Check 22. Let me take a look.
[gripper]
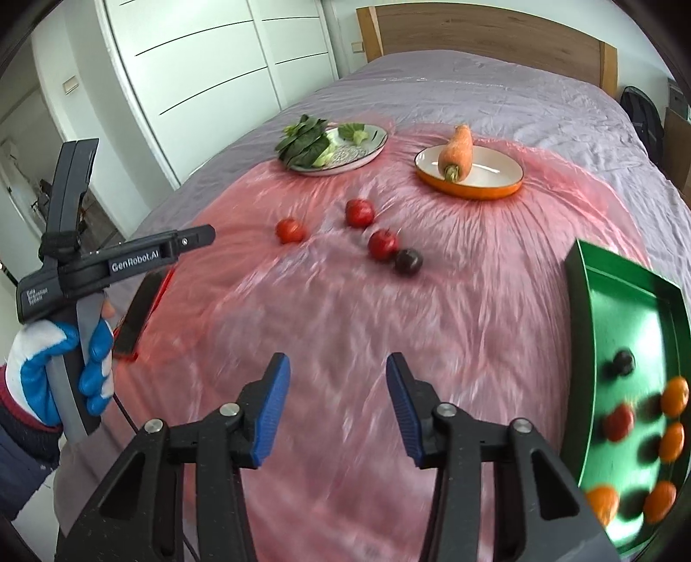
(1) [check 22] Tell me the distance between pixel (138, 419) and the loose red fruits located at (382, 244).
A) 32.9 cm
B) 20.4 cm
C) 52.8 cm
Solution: A) 32.9 cm
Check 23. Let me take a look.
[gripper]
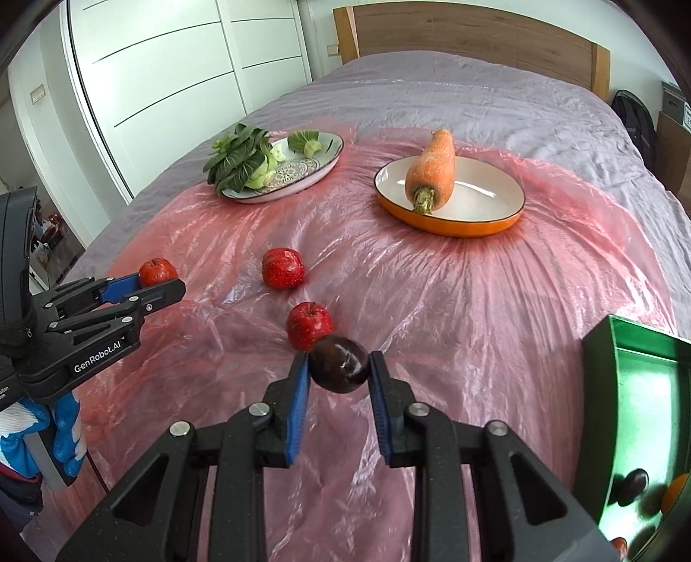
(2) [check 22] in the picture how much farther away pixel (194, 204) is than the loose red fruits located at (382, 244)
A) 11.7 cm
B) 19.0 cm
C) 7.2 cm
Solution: B) 19.0 cm
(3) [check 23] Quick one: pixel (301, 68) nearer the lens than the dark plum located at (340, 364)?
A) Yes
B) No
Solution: B) No
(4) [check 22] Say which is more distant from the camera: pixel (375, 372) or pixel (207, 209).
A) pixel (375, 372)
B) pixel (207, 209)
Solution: B) pixel (207, 209)
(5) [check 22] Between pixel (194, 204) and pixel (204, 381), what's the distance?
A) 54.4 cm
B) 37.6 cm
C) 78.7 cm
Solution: B) 37.6 cm
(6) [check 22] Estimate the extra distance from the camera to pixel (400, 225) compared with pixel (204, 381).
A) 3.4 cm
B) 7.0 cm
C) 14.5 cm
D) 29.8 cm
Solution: B) 7.0 cm
